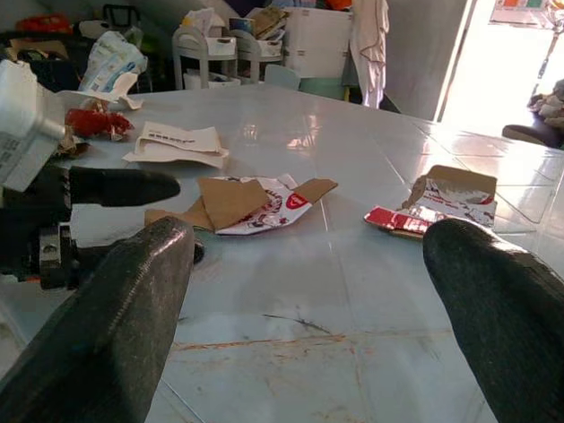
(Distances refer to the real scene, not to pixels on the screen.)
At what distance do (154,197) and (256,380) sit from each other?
17.4 cm

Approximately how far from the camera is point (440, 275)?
93 millimetres

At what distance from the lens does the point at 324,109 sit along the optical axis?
30.82 inches

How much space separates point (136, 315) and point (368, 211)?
1.071 ft

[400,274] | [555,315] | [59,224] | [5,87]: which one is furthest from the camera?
[400,274]

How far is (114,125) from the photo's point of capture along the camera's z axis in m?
0.48

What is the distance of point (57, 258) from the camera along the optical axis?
18.2 cm

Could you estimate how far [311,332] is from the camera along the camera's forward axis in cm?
22.0

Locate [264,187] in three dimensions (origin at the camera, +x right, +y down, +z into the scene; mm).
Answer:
(-19, -26, 387)

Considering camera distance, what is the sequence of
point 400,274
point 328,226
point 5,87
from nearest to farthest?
point 5,87 < point 400,274 < point 328,226

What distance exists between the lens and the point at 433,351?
0.22 meters

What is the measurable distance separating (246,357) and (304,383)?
35 mm

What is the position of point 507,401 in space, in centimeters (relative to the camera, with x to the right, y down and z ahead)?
(4.4, 3.7, 7.0)

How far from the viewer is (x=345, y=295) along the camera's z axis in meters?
0.25

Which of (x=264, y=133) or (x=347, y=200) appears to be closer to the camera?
(x=347, y=200)

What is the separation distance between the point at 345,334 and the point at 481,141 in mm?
595

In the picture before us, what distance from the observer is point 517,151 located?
62.4cm

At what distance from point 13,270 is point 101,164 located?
25.0cm

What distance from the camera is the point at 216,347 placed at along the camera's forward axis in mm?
204

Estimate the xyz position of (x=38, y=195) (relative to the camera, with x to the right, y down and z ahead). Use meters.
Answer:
(-0.133, -0.009, 0.194)

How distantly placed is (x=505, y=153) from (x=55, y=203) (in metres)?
0.66

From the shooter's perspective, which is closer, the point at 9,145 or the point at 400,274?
the point at 9,145

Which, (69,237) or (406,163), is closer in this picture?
(69,237)
